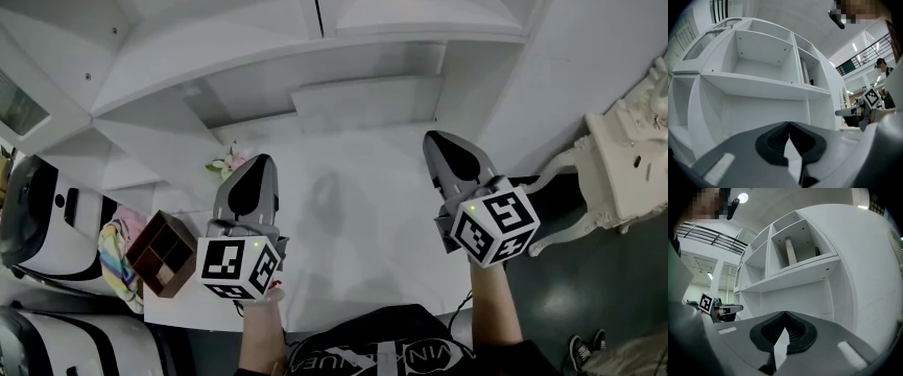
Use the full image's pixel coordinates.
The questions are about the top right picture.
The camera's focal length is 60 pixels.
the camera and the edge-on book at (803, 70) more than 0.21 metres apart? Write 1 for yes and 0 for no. 1
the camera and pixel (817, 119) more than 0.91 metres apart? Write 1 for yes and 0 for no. 0
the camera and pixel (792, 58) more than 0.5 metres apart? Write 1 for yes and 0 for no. 0
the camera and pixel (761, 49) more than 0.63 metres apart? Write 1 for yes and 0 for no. 0
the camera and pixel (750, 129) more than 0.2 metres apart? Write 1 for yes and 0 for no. 1
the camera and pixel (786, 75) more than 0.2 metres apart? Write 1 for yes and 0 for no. 1
